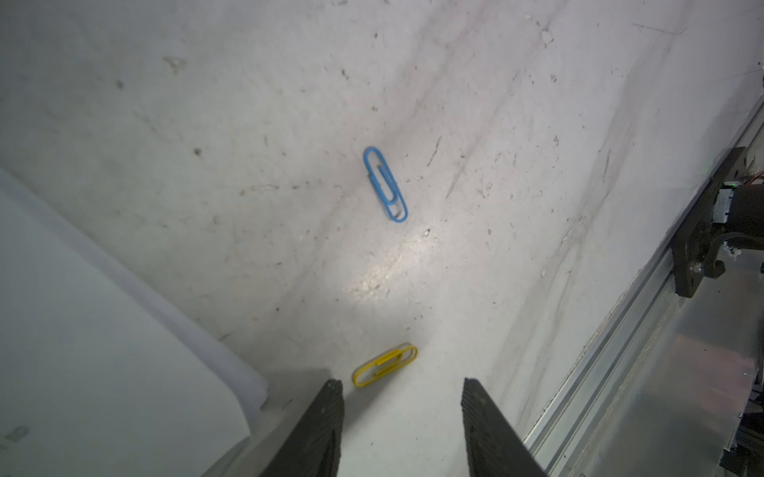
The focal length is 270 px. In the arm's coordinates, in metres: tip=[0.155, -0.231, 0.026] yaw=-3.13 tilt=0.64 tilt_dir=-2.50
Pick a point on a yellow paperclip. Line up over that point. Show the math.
Yellow paperclip: pixel (394, 358)
Where the gripper would land: (380, 373)
Offset right in the image ≈ 0.006 m
Offset up in the image ≈ 0.004 m
Image right, in the arm's axes = (cos(yaw), sin(yaw)) = (cos(-3.13), sin(-3.13)) = (-1.000, -0.012)
Image up, in the arm's axes = (-sin(yaw), cos(yaw)) = (0.012, -1.000)
Move = offset right × image right + offset up × image up = 0.006 × (-1.000, -0.012) + 0.004 × (0.012, -1.000) = (-0.006, -0.004) m
New position = tip + move = (0.155, -0.231) + (-0.006, -0.004) = (0.149, -0.235) m
Length of the move = √((-0.006)² + (-0.004)²) = 0.007 m
Lined up before the move (within 0.02 m)? 0.007 < 0.02, so yes
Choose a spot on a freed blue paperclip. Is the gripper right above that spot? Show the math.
Freed blue paperclip: pixel (383, 166)
Where the gripper would land: (380, 373)
Offset right in the image ≈ 0.001 m
Offset up in the image ≈ 0.075 m
Image right, in the arm's axes = (cos(yaw), sin(yaw)) = (cos(-3.13), sin(-3.13)) = (-1.000, -0.012)
Image up, in the arm's axes = (-sin(yaw), cos(yaw)) = (0.012, -1.000)
Move = offset right × image right + offset up × image up = 0.001 × (-1.000, -0.012) + 0.075 × (0.012, -1.000) = (0.000, -0.075) m
New position = tip + move = (0.155, -0.231) + (0.000, -0.075) = (0.155, -0.306) m
Length of the move = √(0.000² + (-0.075)²) = 0.075 m
Lined up (within 0.02 m)? 0.075 ≥ 0.02, so no
